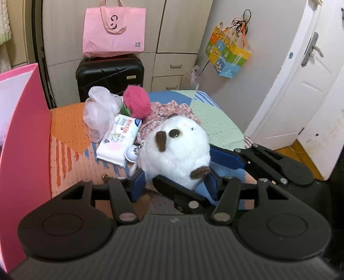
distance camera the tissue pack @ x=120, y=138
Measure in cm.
Close to 20.7 centimetres.
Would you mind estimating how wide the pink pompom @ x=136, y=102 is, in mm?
Maybe 37 millimetres.
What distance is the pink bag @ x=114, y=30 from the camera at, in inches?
Somewhere near 24.3 inches.
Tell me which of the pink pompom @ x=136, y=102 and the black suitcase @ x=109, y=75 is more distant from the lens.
The black suitcase.
